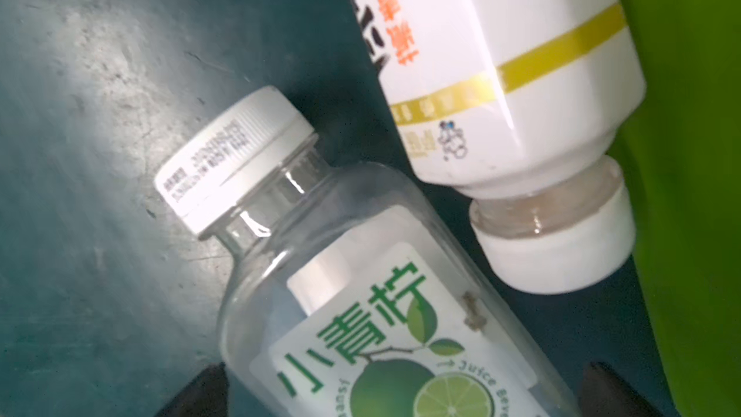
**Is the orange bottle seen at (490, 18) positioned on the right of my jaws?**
Yes.

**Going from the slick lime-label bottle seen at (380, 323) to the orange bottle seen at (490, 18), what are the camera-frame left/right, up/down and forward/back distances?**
Right by 2.2 cm / up by 6.6 cm / back by 3.3 cm.

